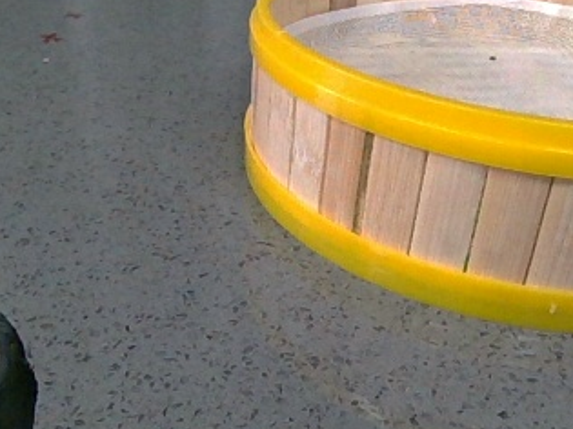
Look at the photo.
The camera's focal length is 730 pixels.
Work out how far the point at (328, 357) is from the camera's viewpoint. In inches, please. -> ~8 inches
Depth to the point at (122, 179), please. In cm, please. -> ~29 centimetres
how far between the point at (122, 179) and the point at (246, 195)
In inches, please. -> ~2 inches
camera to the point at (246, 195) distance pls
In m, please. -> ~0.28 metres
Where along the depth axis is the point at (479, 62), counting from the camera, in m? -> ~0.35 metres
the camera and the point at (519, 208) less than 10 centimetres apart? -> No
